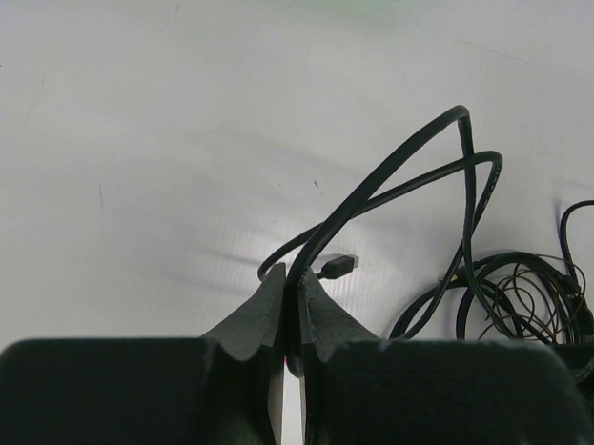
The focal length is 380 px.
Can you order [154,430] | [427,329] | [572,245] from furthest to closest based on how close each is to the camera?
[572,245] → [427,329] → [154,430]

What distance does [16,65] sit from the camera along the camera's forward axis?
1.029 ft

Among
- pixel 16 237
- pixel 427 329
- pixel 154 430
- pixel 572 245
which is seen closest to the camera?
pixel 154 430

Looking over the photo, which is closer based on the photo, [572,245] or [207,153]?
[207,153]

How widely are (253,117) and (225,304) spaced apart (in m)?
0.17

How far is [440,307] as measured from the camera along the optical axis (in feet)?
1.16

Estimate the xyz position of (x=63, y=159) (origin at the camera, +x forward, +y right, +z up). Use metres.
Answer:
(0.312, -0.201, 0.054)

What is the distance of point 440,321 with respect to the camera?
35.2cm

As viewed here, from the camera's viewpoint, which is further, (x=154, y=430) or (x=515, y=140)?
(x=515, y=140)

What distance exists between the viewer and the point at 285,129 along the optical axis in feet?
1.12

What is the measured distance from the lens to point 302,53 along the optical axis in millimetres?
349

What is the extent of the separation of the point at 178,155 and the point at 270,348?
0.945 ft

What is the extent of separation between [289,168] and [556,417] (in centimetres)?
31.8

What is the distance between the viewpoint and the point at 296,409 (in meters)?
0.33

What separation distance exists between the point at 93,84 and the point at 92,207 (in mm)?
108

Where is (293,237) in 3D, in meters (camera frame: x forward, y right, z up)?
(0.336, -0.006, -0.014)

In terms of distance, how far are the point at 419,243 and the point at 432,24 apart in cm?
21.8

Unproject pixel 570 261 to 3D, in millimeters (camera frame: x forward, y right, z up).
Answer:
(371, 273, -39)

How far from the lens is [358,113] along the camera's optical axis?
353 millimetres

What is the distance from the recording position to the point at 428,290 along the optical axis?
352 millimetres

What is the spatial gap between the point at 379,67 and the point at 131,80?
0.23m

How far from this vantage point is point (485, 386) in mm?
30

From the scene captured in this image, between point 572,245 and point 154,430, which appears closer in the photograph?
point 154,430
